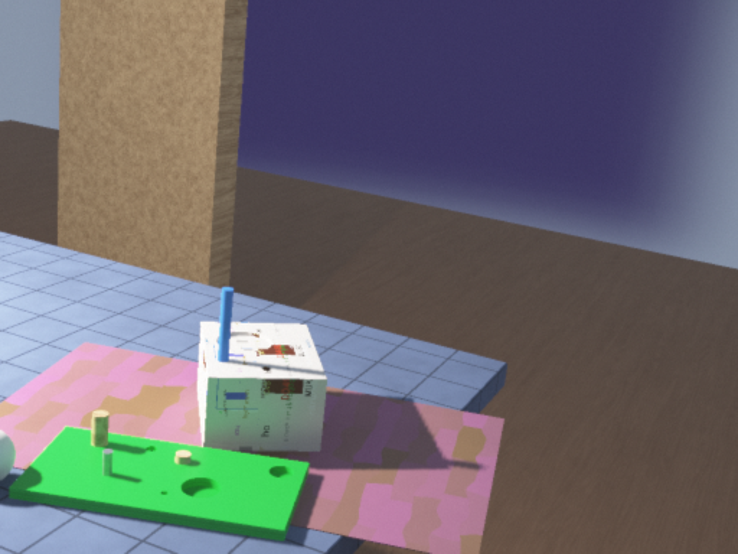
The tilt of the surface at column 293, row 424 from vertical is 0°.
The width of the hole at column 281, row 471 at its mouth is 0.020 m.
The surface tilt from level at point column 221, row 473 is 1°.
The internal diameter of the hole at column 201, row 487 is 0.030 m.
